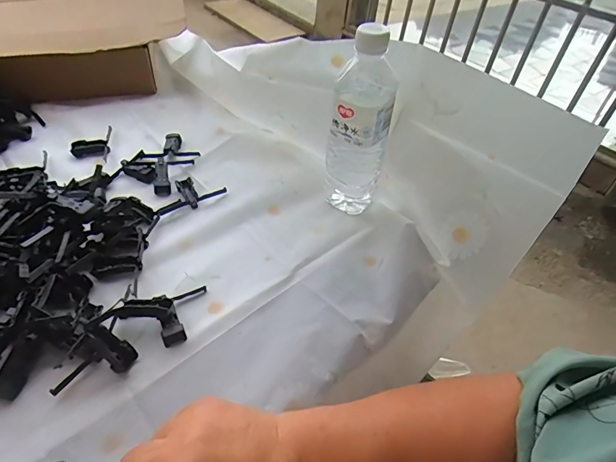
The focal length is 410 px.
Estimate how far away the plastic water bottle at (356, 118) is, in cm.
45.6
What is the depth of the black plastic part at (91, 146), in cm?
57.6
